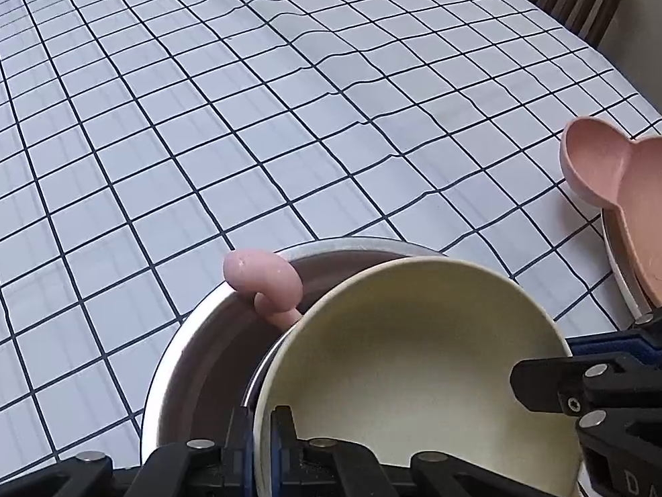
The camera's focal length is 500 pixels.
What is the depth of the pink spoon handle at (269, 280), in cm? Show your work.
Real size ≈ 2.2 cm
Opposite edges: (251, 299), (288, 261)
Apparent size = sqrt((288 - 251)^2 + (299 - 261)^2) = 53 px
Distance = focal length * real size / apparent size = 500 * 2.2 / 53 = 20.8 cm
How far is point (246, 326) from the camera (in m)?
0.216
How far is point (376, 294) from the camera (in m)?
0.173
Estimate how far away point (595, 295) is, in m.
0.277
